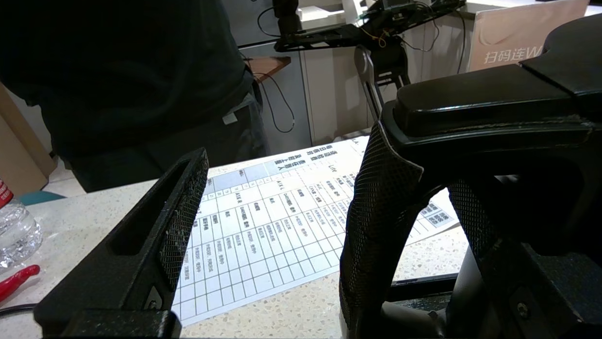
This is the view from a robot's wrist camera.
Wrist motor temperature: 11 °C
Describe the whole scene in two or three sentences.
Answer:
Black gripper fingers reach over a pale speckled tabletop where paper printed with a grid and text is lying. A person in dark clothes stands on the far side, with a clear plastic bottle and a red object at the left edge. Cables, dark equipment and a pinkish sign with white writing are visible in the background.
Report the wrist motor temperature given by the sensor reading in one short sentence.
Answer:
The wrist motor temperature is 11 °C.
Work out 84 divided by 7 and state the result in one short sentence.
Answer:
84 divided by 7 is 12.
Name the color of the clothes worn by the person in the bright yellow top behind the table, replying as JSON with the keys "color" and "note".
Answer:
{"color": "black", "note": "The person's top is black, not bright yellow."}
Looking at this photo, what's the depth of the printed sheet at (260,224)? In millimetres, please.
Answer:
329
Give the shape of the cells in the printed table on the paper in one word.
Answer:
Rectangular
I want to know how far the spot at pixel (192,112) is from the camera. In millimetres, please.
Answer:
471
